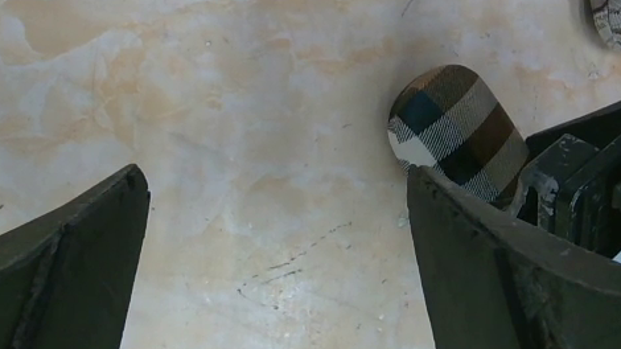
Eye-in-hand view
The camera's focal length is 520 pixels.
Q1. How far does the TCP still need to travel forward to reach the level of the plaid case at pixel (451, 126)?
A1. 7.6 centimetres.

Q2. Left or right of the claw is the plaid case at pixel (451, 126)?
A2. Right.

